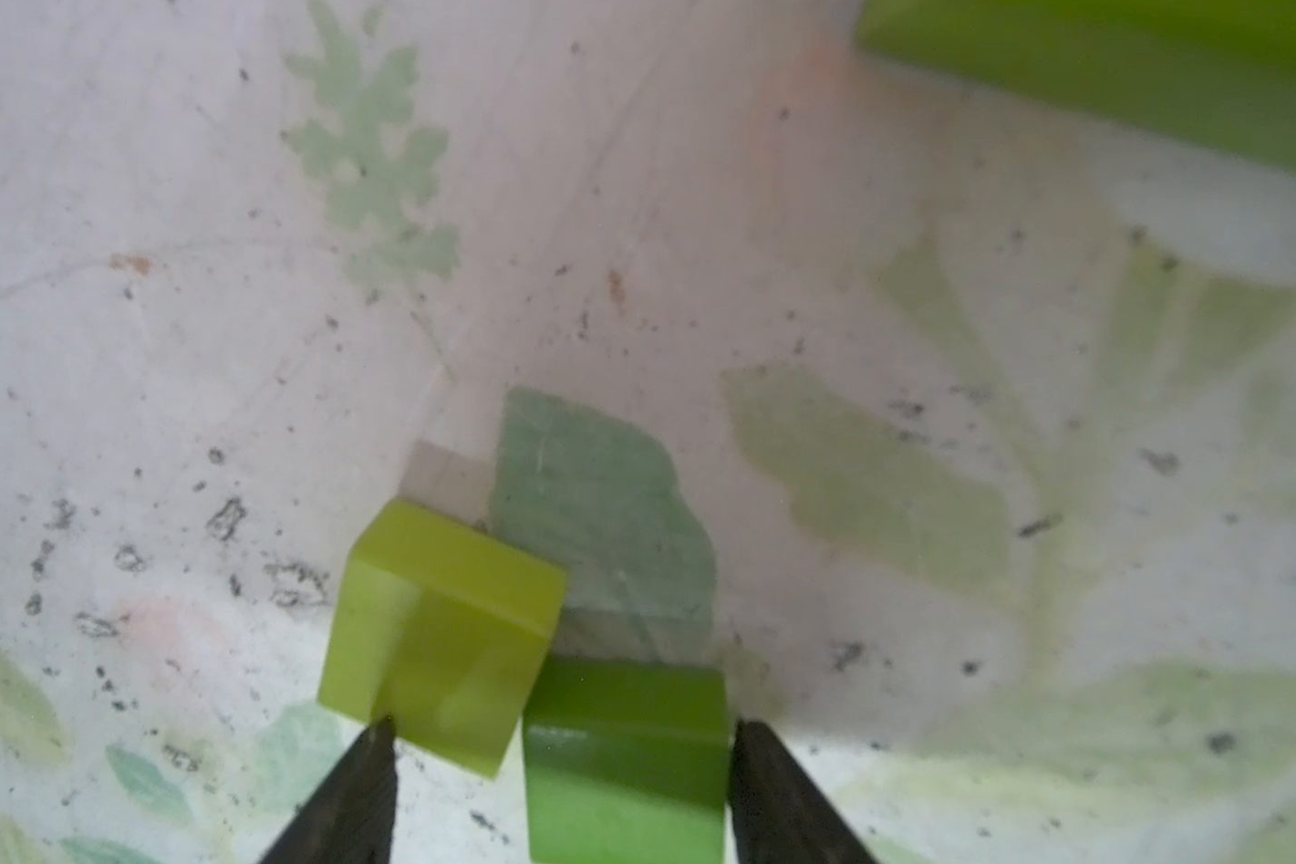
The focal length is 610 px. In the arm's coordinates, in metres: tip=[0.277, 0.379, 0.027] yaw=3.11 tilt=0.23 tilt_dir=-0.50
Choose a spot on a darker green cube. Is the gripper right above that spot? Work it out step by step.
Darker green cube: pixel (625, 766)
Spot straight below the gripper: (558, 759)
Error right in the image ≈ 0.010 m
Error up in the image ≈ 0.004 m
Image right, in the arm's axes = (cos(yaw), sin(yaw)) = (cos(3.11), sin(3.11)) = (-1.000, 0.032)
Image up, in the arm's axes = (-sin(yaw), cos(yaw)) = (-0.032, -1.000)
Move = error right × image right + error up × image up = 0.010 × (-1.000, 0.032) + 0.004 × (-0.032, -1.000) = (-0.010, -0.004) m
New position = tip + move = (0.277, 0.379) + (-0.010, -0.004) = (0.267, 0.375) m
Distance to move = √((-0.010)² + (-0.004)²) = 0.011 m
Lined up (within 0.02 m)? 0.011 < 0.02, so yes
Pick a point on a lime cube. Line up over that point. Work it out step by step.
Lime cube: pixel (446, 634)
Spot straight below the gripper: (558, 759)
Error right in the image ≈ -0.016 m
Error up in the image ≈ 0.023 m
Image right, in the arm's axes = (cos(yaw), sin(yaw)) = (cos(3.11), sin(3.11)) = (-1.000, 0.032)
Image up, in the arm's axes = (-sin(yaw), cos(yaw)) = (-0.032, -1.000)
Move = error right × image right + error up × image up = -0.016 × (-1.000, 0.032) + 0.023 × (-0.032, -1.000) = (0.015, -0.024) m
New position = tip + move = (0.277, 0.379) + (0.015, -0.024) = (0.292, 0.355) m
Distance to move = √(0.015² + (-0.024)²) = 0.028 m
Lined up already (within 0.02 m)? 0.028 ≥ 0.02, so no
